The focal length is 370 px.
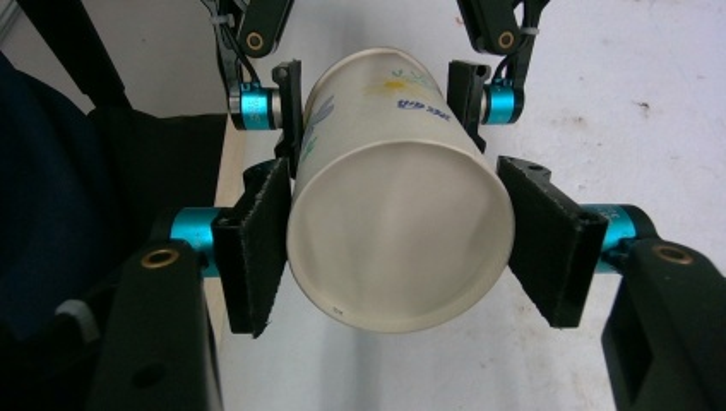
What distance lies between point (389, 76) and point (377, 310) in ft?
0.20

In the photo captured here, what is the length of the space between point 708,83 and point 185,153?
1.329ft

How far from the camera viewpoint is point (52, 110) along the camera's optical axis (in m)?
0.28

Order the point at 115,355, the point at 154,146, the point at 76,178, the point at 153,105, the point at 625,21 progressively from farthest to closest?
the point at 153,105 > the point at 154,146 > the point at 625,21 > the point at 76,178 > the point at 115,355

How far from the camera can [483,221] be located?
8.4cm

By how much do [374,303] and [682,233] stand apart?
209 millimetres

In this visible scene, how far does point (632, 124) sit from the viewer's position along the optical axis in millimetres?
239

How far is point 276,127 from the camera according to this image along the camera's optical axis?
129 mm

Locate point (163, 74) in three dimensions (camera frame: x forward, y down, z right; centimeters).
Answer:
(102.3, -36.1, -55.2)

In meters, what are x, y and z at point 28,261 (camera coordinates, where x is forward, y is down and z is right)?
(0.215, 0.033, -0.194)

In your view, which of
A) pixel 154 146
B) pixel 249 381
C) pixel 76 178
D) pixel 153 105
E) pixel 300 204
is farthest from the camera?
pixel 153 105

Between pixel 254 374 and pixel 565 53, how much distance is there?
0.28 meters

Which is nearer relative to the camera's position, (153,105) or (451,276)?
(451,276)

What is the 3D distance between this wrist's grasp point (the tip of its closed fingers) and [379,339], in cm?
8.3

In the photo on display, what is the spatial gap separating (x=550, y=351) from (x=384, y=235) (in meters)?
0.14

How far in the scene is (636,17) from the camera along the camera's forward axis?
285mm

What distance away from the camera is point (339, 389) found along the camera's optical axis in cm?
16.4

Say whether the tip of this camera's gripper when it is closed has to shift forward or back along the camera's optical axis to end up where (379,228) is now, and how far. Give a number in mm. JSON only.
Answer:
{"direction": "back", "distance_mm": 30}

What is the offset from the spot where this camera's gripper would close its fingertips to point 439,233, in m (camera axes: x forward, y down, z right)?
(-0.028, 0.000, 0.008)

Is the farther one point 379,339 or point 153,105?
point 153,105

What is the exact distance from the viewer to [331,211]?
0.265 ft

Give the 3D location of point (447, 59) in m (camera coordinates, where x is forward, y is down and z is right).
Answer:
(0.256, -0.101, 0.058)

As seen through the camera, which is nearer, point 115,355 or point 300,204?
point 115,355

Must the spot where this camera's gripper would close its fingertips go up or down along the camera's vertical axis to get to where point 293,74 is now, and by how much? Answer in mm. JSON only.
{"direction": "up", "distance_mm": 49}

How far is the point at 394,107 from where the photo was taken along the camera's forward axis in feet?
0.28

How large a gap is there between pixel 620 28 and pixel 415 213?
0.30 metres

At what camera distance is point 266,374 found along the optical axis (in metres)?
0.17
